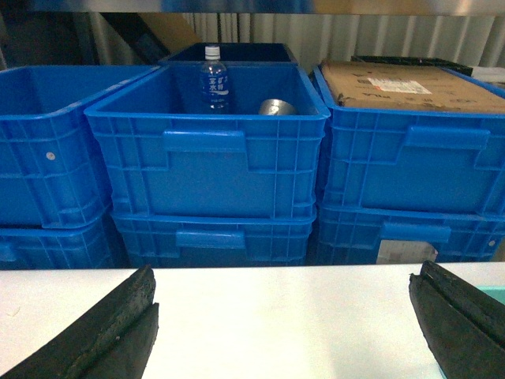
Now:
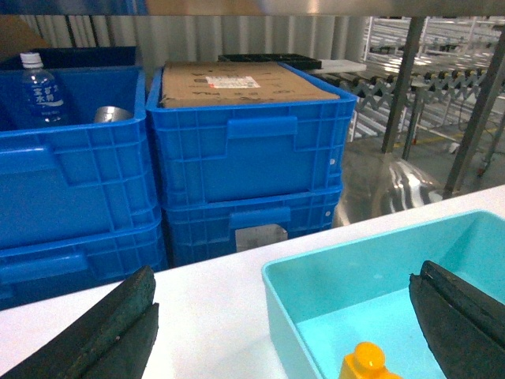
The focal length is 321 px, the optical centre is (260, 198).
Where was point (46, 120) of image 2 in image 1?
[212, 107]
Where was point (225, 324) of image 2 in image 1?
[382, 337]
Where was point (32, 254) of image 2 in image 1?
[202, 226]
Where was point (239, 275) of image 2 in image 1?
[393, 289]
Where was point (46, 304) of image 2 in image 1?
[211, 273]
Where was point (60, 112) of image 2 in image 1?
[224, 100]
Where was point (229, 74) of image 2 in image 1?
[390, 77]
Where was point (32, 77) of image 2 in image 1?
[210, 68]
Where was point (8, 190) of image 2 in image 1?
[200, 166]
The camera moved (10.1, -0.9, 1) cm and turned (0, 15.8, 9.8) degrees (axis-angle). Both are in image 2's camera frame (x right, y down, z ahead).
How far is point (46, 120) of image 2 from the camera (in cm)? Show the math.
Same point in image 1: (212, 107)
Lens distortion: small
Corrected for the turn = (212, 107) rotated by (0, -15.8, -9.8) degrees = (99, 117)
Parallax in x = 99 - 46 = 53 px
Pixels from centre = 99 - 260 = -161 px
Depth = (focal length · move right - pixels from centre · move ahead) / parallax = (321 · 10.1 - (-161) · 1) / 53 = (3242.1 - (-161)) / 53 = 3403.1 / 53 = 64.2 cm
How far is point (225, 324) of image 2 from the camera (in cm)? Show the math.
Same point in image 1: (382, 337)
Lens distortion: small
Corrected for the turn = (382, 337) rotated by (0, -15.8, -9.8) degrees = (308, 313)
Parallax in x = 308 - 225 = 83 px
Pixels from centre = 308 - 260 = 48 px
Depth = (focal length · move right - pixels from centre · move ahead) / parallax = (321 · 10.1 - 48 · 1) / 83 = (3242.1 - 48) / 83 = 3194.1 / 83 = 38.5 cm
